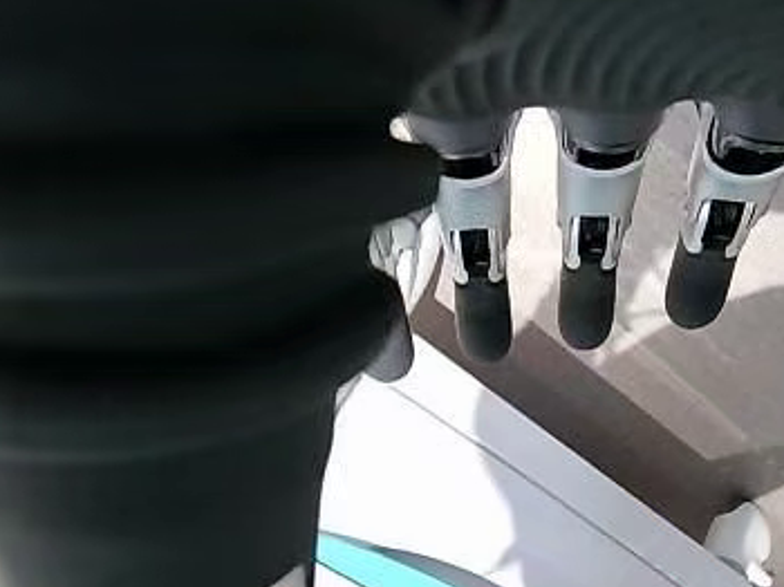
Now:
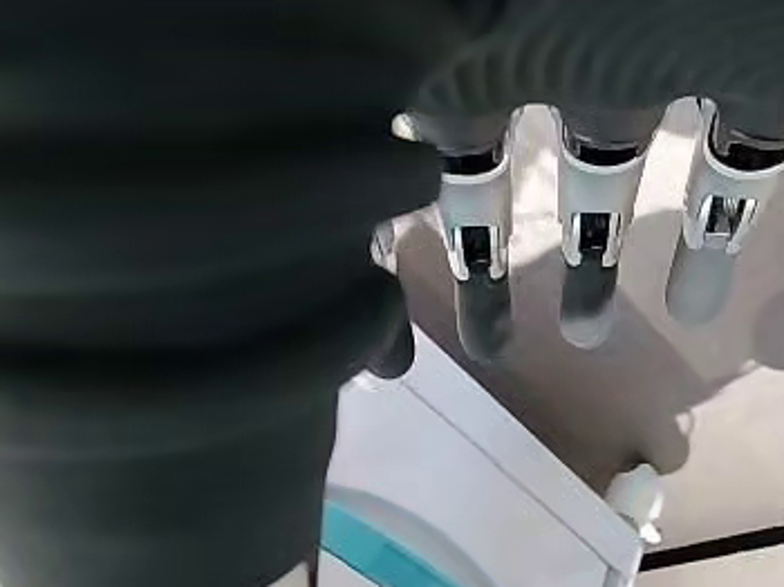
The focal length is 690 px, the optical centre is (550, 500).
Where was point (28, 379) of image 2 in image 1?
on the gripper
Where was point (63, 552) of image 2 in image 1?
on the gripper
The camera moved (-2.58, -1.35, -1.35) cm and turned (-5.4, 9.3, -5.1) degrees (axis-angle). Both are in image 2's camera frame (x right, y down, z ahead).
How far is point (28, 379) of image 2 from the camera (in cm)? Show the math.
In image 1: it moves with the camera, so can't triangulate
Depth ≈ 4.2 cm
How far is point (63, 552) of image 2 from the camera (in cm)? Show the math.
In image 1: it moves with the camera, so can't triangulate
Depth ≈ 5.0 cm
